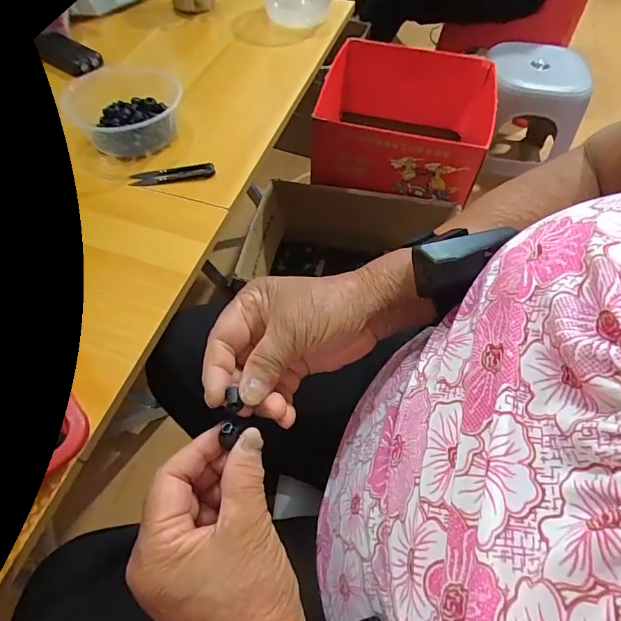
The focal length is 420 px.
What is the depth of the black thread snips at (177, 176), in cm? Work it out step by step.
Opposite edges: (129, 181), (215, 170)
True size: about 10.6 cm
Apparent size = sqrt((215 - 129)^2 + (181 - 170)^2) = 87 px
Depth = focal length * true size / apparent size = 420 * 10.6 / 87 = 51.2 cm
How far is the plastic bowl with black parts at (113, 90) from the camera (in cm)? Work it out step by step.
Opposite edges: (59, 102), (180, 102)
True size: about 15.9 cm
Apparent size = 180 - 59 = 121 px
Depth = focal length * true size / apparent size = 420 * 15.9 / 121 = 55.2 cm
